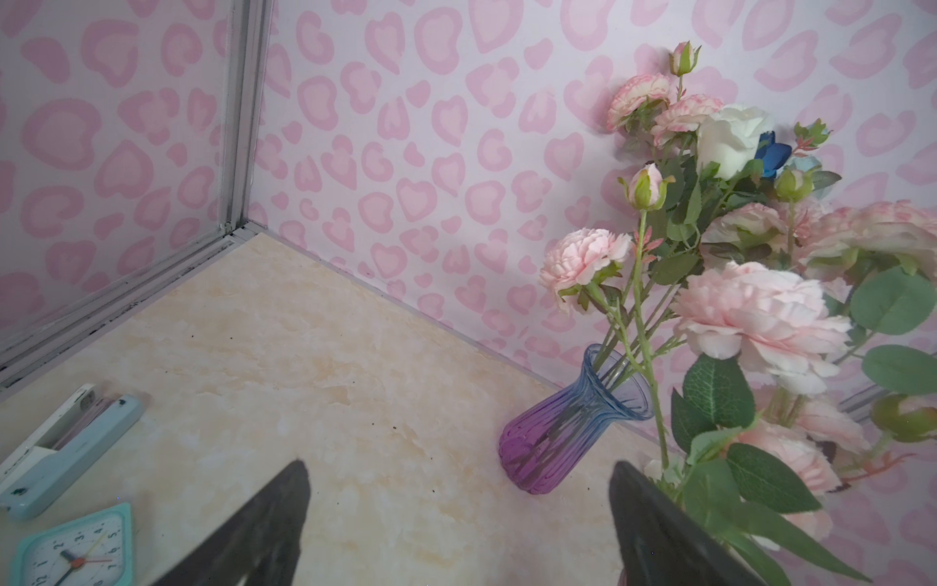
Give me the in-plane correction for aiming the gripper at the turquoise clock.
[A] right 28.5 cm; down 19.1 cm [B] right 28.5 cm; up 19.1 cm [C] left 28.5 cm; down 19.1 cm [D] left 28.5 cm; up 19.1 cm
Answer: [C]
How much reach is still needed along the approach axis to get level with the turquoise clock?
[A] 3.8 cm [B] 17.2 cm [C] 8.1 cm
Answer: [C]
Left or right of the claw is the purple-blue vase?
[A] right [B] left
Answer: [A]
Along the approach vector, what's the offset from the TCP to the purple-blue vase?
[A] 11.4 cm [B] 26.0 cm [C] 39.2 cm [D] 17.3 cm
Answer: [B]
